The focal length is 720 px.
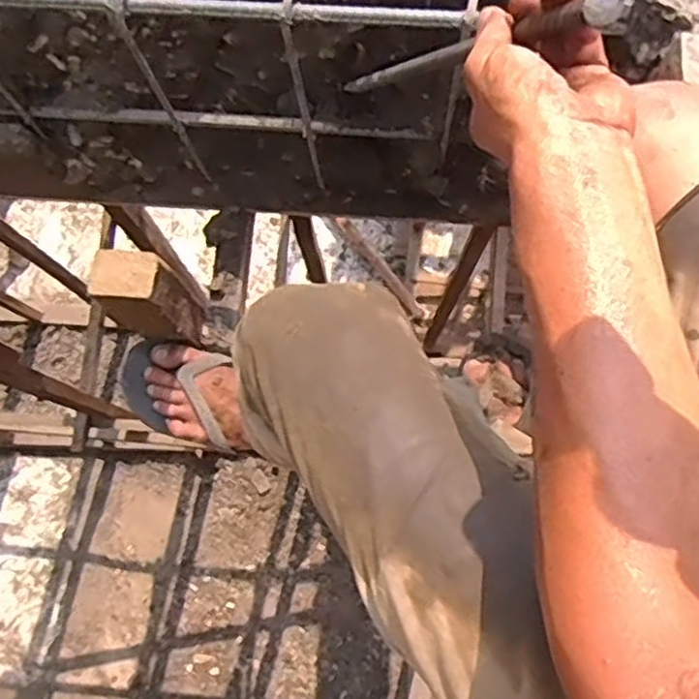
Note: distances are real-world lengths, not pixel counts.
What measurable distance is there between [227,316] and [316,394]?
0.492 m

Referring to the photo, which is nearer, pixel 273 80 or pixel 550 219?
pixel 550 219

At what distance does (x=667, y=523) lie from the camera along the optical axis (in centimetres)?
28.1

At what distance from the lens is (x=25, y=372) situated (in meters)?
1.423

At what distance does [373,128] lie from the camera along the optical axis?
0.783 metres

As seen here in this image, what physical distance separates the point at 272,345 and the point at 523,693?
255mm

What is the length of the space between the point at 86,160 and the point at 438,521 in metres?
0.675

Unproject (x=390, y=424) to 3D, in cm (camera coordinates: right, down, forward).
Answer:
(2.5, 4.5, 43.2)

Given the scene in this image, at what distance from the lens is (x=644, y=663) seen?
26.3 centimetres

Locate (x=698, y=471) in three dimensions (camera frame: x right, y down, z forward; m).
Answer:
(0.141, 0.050, 0.290)

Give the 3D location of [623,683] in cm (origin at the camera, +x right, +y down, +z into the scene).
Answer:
(10.0, 12.2, 26.1)

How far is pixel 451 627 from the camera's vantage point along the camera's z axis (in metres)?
0.384

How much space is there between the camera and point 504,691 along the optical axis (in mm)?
370

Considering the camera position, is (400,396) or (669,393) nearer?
(669,393)

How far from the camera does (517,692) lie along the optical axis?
0.367 meters

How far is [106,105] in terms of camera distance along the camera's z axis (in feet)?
2.571

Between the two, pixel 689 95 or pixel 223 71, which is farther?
pixel 223 71

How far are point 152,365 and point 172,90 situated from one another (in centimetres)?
31.4

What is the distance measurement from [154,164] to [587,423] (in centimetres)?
72.8

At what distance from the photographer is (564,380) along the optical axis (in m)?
0.309

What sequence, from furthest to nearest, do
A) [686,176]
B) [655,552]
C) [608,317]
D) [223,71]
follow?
[223,71] → [686,176] → [608,317] → [655,552]

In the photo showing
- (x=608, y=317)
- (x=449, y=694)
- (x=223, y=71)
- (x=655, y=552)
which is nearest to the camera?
(x=655, y=552)

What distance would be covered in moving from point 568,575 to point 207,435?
629 millimetres
